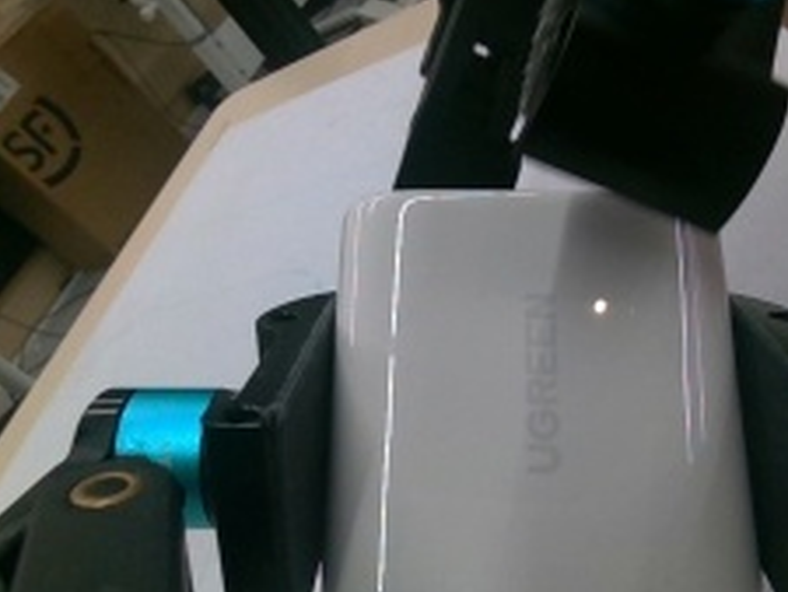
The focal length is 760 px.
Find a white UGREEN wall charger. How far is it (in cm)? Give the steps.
Location: (537, 471)
Edge pixels: (337, 404), (737, 404)
Size in pixels = 737 − 337 = 400 px
Actual size ≈ 4.8 cm
Distance = focal length × actual size ÷ size in pixels = 760 × 4.8 ÷ 400 = 9.1 cm
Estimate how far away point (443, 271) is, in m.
0.097
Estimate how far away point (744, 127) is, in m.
0.076
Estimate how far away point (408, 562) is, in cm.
8.6
